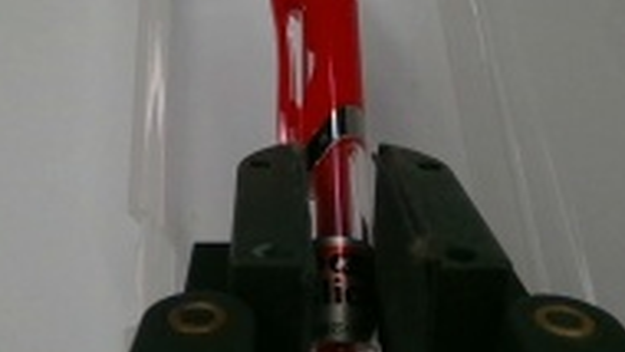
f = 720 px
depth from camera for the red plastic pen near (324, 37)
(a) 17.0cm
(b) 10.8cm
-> b
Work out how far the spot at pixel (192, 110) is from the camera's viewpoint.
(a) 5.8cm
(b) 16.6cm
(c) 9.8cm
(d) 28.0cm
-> b
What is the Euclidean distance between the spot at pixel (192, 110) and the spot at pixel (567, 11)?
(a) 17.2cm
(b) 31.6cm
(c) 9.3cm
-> c
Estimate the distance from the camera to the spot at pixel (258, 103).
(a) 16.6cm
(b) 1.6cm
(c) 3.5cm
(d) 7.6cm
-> a
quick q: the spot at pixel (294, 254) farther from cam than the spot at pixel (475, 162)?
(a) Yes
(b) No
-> b
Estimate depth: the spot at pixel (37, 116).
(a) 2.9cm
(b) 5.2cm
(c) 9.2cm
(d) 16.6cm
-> d
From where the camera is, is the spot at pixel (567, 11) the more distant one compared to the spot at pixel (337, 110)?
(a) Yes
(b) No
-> a
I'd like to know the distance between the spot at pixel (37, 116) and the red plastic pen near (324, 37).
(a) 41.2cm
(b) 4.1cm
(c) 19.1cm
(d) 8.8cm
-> d
